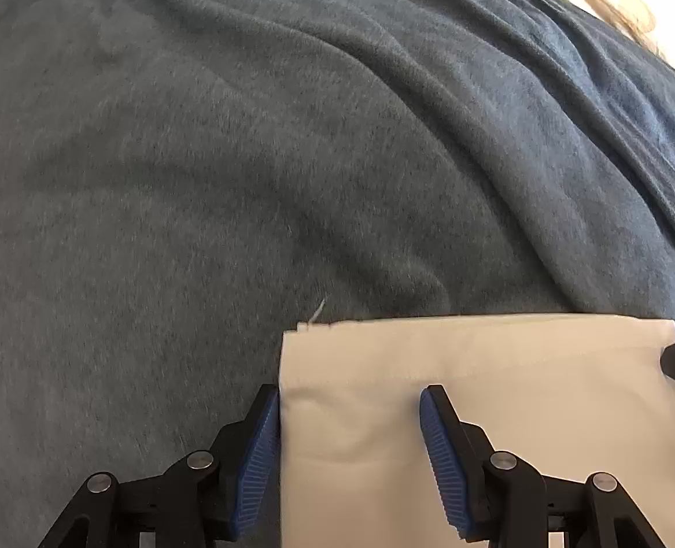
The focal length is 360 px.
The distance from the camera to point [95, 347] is 107 millimetres.
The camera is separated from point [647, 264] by 152 millimetres.
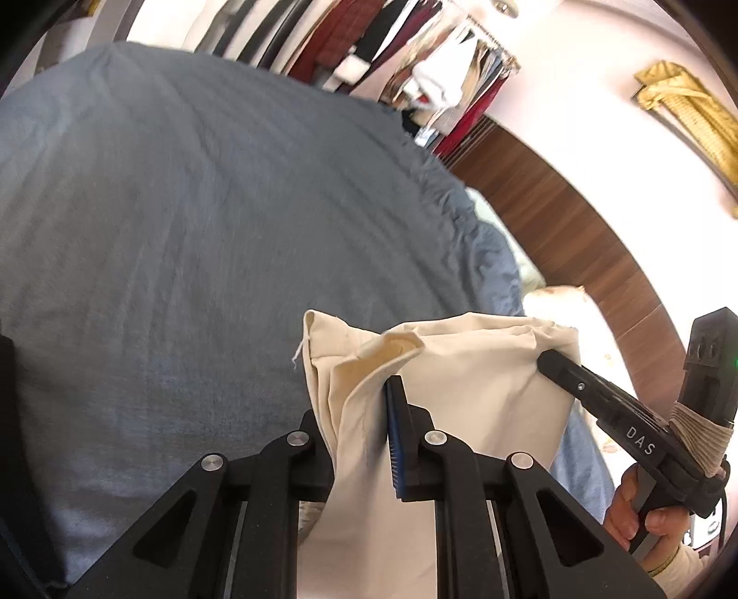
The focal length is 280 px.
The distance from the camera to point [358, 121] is 868 millimetres.
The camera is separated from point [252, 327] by 234 millimetres.
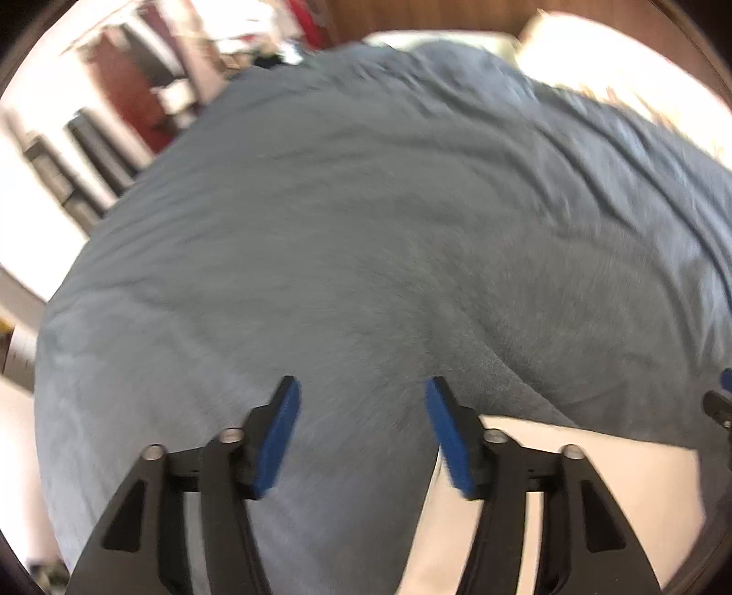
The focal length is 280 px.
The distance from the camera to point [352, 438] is 177 millimetres.
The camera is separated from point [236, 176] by 396 millimetres.
